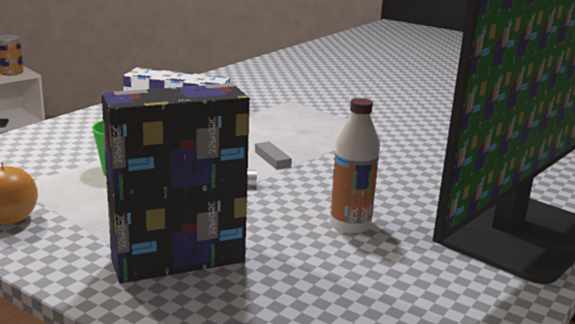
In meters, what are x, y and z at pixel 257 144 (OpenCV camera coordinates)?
(-0.053, -0.030, 1.189)

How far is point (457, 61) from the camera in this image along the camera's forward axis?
188.2cm

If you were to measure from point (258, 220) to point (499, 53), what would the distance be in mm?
412

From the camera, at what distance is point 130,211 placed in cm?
77.0

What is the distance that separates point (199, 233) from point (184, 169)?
8.8 cm

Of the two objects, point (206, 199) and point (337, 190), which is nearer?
point (206, 199)

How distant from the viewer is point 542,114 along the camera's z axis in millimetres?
876

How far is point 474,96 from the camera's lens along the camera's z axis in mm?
701

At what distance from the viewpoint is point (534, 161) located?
35.68 inches

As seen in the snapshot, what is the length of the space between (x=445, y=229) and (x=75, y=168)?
0.627 m

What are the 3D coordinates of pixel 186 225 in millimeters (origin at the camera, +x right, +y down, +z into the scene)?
(-120, 76, 805)

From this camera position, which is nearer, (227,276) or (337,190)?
(227,276)

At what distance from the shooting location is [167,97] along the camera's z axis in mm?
760

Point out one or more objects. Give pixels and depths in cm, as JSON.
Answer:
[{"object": "monitor", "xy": [531, 92], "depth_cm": 82.4}, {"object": "box", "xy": [176, 178], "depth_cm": 77.6}, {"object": "bottle", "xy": [355, 170], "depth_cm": 90.7}, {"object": "block", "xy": [273, 155], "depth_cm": 114.7}]

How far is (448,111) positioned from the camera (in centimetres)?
146.5

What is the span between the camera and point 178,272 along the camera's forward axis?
0.825 meters

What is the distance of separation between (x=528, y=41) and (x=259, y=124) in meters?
0.656
